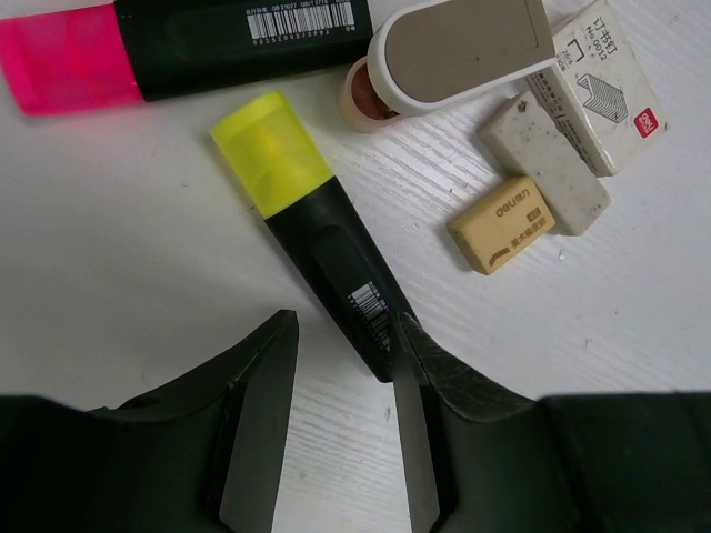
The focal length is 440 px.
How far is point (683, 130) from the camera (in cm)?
17.7
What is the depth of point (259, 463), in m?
0.095
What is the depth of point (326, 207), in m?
0.137
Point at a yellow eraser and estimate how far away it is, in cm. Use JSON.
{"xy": [512, 217], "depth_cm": 15.4}
